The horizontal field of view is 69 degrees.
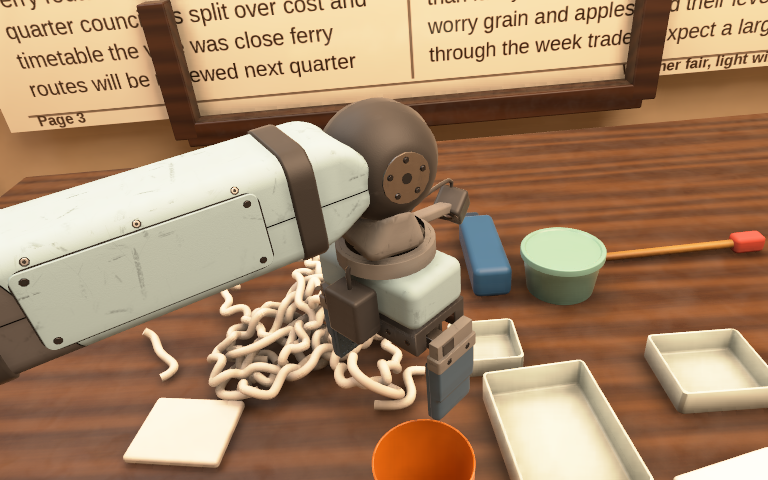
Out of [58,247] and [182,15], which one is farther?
[182,15]

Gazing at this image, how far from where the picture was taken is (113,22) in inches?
49.59

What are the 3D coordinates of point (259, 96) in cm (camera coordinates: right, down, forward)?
(-30.3, -34.9, 135.3)

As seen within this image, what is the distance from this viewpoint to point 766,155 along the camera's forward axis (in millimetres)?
1016

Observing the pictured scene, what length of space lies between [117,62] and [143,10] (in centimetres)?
16.8

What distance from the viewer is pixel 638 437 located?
20.73 inches

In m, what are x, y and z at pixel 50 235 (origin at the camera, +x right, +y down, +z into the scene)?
(-0.152, -0.002, 0.253)

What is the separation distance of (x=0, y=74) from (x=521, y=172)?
48.20 inches

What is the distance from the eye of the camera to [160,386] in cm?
63.9

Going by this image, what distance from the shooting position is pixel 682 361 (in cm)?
60.0

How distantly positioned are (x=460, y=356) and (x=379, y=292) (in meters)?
0.074

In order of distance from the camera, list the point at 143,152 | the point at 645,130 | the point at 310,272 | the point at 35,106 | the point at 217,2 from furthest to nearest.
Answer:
the point at 143,152 > the point at 35,106 > the point at 217,2 > the point at 645,130 > the point at 310,272

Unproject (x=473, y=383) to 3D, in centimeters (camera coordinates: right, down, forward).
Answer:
(9.7, 15.5, 60.2)

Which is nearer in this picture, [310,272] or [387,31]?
[310,272]

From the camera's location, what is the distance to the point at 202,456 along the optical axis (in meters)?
0.538

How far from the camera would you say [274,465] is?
21.02 inches

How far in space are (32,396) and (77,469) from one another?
146 mm

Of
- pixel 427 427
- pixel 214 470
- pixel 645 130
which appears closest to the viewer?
pixel 427 427

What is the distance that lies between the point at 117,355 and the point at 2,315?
1.580ft

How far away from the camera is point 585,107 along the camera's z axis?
1.331 meters

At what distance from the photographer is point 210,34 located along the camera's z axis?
1277 millimetres

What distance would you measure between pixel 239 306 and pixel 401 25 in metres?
0.843
